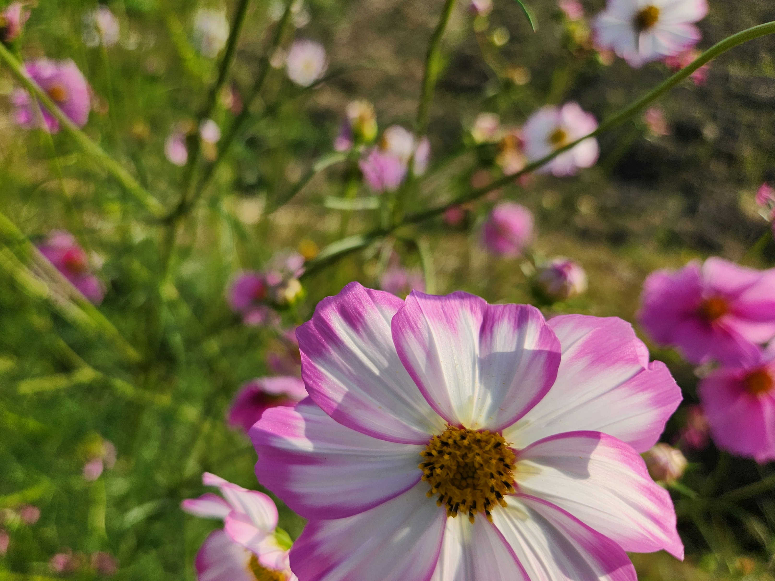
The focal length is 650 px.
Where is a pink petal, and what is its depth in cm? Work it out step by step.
Location: (602, 386)
Opposite edges: (508, 431), (670, 373)
Size in the image = √((670 − 508)² + (431 − 373)²) = 172 px
Real size ≈ 2.8 cm
Distance = focal length × real size ÷ size in the image = 650 × 2.8 ÷ 172 = 10.6 cm
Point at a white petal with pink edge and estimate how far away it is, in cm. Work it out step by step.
Location: (328, 463)
Opposite edges: (249, 435), (415, 483)
Size in the image = √((415 − 249)² + (483 − 435)²) = 173 px
Real size ≈ 2.8 cm
Distance = focal length × real size ÷ size in the image = 650 × 2.8 ÷ 173 = 10.5 cm
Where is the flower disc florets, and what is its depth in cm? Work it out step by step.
Location: (468, 470)
Opposite edges: (425, 448), (511, 492)
Size in the image = √((511 − 425)² + (492 − 448)²) = 97 px
Real size ≈ 1.7 cm
Distance = focal length × real size ÷ size in the image = 650 × 1.7 ÷ 97 = 11.4 cm
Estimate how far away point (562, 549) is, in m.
0.109
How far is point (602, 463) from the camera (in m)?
0.104
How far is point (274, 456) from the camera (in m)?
0.102
